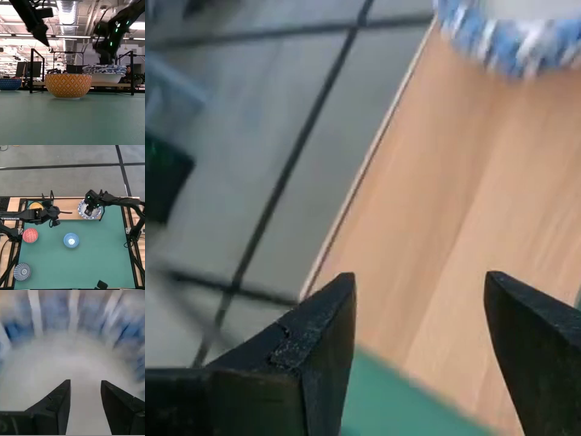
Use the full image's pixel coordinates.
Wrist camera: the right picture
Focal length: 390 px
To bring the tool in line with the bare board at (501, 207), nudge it right.
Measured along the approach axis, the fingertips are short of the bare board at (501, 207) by 16 cm.
